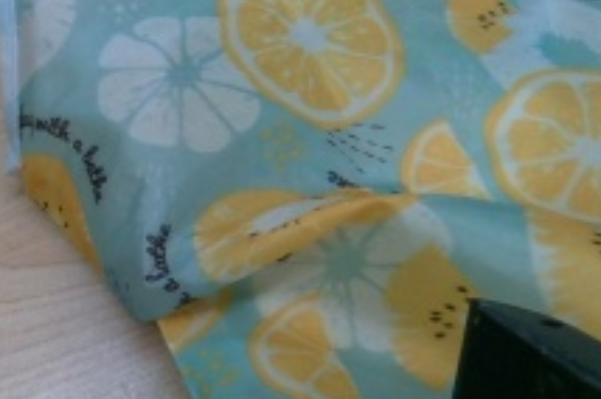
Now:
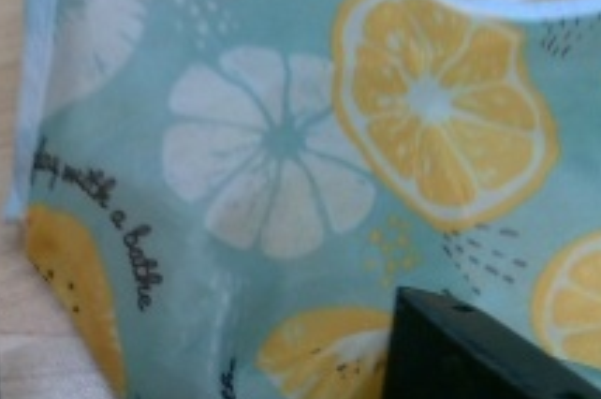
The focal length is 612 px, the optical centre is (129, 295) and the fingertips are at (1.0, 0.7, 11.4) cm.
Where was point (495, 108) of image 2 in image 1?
[358, 37]
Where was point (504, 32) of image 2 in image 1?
out of view
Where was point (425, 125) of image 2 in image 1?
[307, 53]
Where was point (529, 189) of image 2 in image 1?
[387, 95]
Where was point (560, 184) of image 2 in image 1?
[407, 90]
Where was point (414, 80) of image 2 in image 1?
[292, 22]
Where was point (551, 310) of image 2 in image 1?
[415, 177]
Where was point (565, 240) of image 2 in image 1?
[417, 128]
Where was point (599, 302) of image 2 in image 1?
[447, 167]
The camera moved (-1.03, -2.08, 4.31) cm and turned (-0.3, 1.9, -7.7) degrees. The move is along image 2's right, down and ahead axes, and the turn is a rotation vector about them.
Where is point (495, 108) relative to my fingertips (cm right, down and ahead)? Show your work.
In image 1: (358, 37)
Lens distortion: small
Corrected for the turn = (358, 37) rotated by (0.3, -1.9, 7.7) degrees = (368, 68)
Parallax in x = 368 - 495 = -127 px
Pixels from centre = 368 - 129 = 239 px
Depth = (focal length * move right - pixels from centre * move ahead) / parallax = (612 * (-1.03) - 239 * 4.31) / (-127) = (-630.36 - 1030.09) / (-127) = -1660.45 / (-127) = 13.1 cm
Right of the camera = (x - centre x) * depth / focal length = (495 - 129) * 13.1 / 612 = 7.8 cm
Down from the camera = (y - centre y) * depth / focal length = (108 - 295) * 13.1 / 612 = -4.0 cm
From the fingertips = (right, down, depth) - fingertips = (7.8, -4.0, 13.1) - (1.0, 0.7, 11.4) = (6.8, -4.7, 1.7) cm
Between the fingers? no
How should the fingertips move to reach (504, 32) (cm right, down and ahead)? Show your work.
In image 1: out of view, so can't triangulate
Estimated depth: about 12.8 cm
Right of the camera = (x - centre x) * depth / focal length = (504 - 129) * 12.8 / 612 = 7.8 cm
Down from the camera = (y - centre y) * depth / focal length = (32 - 295) * 12.8 / 612 = -5.5 cm
From the fingertips = (right, down, depth) - fingertips = (7.8, -5.5, 12.8) - (1.0, 0.7, 11.4) = (6.8, -6.2, 1.4) cm
Between the fingers? no
